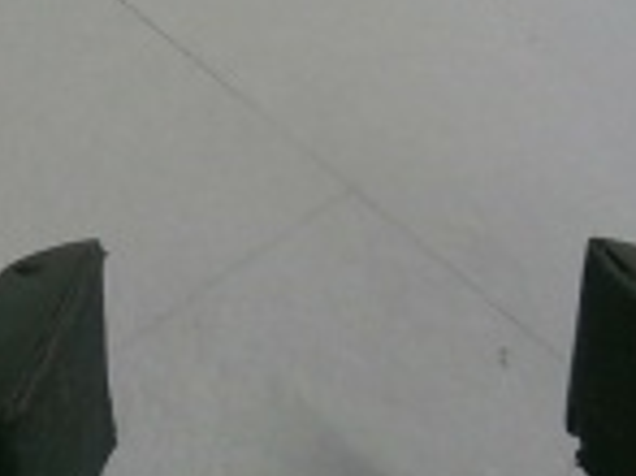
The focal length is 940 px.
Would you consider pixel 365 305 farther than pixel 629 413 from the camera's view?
Yes

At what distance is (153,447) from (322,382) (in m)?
0.028

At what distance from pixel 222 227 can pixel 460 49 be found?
70 mm

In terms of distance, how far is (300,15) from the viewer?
20.5 centimetres

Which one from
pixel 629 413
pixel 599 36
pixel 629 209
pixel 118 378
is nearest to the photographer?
pixel 629 413

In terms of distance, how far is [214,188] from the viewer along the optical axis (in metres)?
0.172

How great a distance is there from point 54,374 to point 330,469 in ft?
0.229

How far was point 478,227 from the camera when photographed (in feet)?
0.565

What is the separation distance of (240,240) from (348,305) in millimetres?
23

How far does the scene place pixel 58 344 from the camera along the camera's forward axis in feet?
0.263

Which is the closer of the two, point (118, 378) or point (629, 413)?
point (629, 413)

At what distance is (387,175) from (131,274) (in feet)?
0.170

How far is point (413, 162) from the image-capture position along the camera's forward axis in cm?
18.1

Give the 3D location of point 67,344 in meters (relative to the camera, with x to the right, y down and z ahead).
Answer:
(-0.023, 0.010, 0.083)

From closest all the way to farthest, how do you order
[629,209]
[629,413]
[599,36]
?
1. [629,413]
2. [629,209]
3. [599,36]

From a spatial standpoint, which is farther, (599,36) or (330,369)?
(599,36)

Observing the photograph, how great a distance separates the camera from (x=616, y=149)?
0.188m

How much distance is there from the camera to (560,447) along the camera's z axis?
14.6 cm

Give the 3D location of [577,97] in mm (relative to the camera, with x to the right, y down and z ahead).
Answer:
(52, -29, 196)

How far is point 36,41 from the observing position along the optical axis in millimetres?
192

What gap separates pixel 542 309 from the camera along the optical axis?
162 mm

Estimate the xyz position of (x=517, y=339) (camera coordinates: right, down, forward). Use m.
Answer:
(0.033, 0.017, 0.158)
